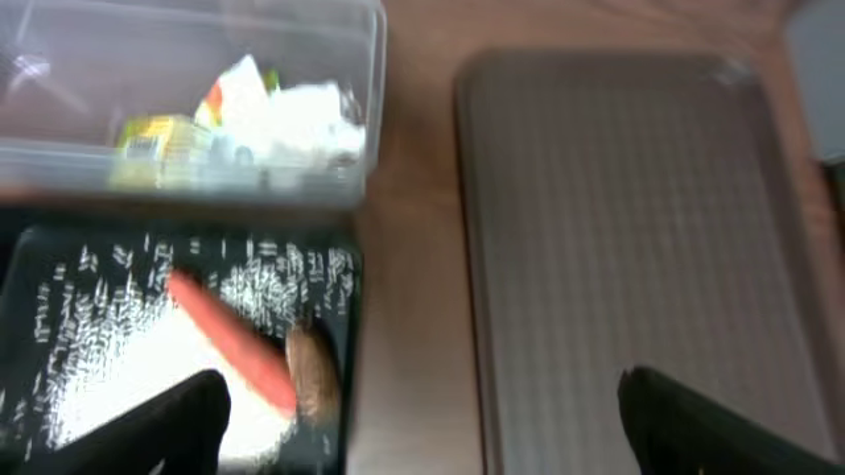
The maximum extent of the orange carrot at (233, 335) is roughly twelve centimetres.
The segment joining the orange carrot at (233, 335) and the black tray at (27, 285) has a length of sixteen centimetres.
